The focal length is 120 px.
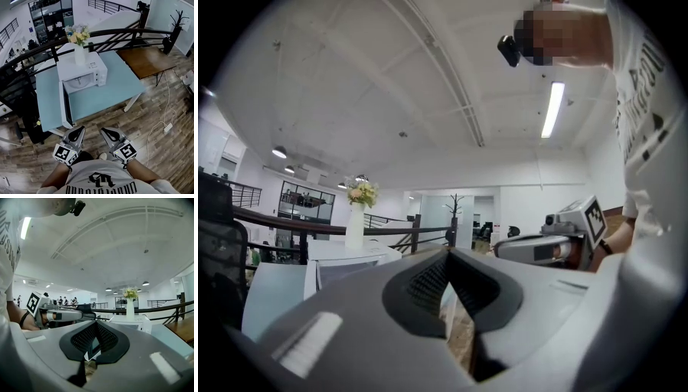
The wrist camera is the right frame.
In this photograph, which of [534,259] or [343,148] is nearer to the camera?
[534,259]

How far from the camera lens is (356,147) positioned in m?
3.430

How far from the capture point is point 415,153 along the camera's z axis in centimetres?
411.4

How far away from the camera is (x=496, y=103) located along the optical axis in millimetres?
1855

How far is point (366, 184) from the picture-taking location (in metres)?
0.501

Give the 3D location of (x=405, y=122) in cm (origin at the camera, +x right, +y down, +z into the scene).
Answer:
(-106.4, -193.8, 267.4)

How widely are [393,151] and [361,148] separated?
1.237 meters

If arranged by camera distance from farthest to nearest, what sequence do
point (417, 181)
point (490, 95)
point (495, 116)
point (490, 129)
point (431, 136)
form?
point (417, 181) > point (431, 136) > point (490, 129) > point (495, 116) > point (490, 95)

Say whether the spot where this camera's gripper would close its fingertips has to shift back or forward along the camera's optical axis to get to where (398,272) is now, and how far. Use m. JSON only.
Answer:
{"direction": "back", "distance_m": 0.051}

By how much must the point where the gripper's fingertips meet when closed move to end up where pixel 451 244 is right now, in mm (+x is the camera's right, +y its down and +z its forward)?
(126, 962, 2133)

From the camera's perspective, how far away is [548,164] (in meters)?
2.357

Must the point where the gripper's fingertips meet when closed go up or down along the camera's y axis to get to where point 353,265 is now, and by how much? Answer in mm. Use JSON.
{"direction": "down", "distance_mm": 247}

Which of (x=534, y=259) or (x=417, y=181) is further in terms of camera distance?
(x=417, y=181)

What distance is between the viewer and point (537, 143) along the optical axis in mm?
2490

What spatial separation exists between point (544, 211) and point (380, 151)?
5.519 metres

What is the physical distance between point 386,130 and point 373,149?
4.051 ft

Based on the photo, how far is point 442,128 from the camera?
9.469 ft

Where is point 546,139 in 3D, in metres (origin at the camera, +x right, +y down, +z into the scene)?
(2.653, -1.449, 2.263)

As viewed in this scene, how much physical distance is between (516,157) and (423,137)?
8.984 ft

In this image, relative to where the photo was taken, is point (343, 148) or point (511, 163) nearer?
point (511, 163)

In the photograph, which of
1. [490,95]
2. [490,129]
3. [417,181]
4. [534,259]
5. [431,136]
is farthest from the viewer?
[417,181]

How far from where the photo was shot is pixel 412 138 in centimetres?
337.5

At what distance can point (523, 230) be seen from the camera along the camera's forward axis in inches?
93.38

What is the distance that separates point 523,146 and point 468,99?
202.8 cm

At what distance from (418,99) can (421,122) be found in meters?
0.620

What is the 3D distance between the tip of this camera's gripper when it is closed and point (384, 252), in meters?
0.576

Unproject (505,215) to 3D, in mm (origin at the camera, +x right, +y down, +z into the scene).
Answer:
(1480, 507, 2630)
